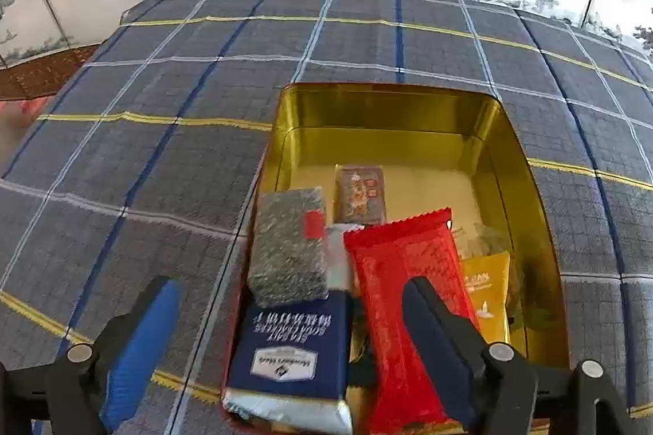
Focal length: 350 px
[request] Depth reading at the blue cracker packet at pixel (292,354), in cm?
[reply] ~15.0 centimeters
[request] Could you tell me how long the grey packet at pixel (289,245) is in the real world, in cm?
[reply] ~6.1 centimeters
[request] How much jaw opening does the grey packet at pixel (289,245) require, in cm?
[reply] ~3.7 centimeters
[request] Estimate the distance from the camera to the long red packet at pixel (388,309). Use cm.
[reply] ~15.5 centimeters
[request] Judging from the image, how far is the small brown packet at pixel (360,194) from the open gold tin at pixel (383,119), in cm?
[reply] ~8.4 centimeters
[request] For the log: distance between the long red packet at pixel (388,309) and the yellow packet at pixel (489,297), in cm?
[reply] ~5.6 centimeters
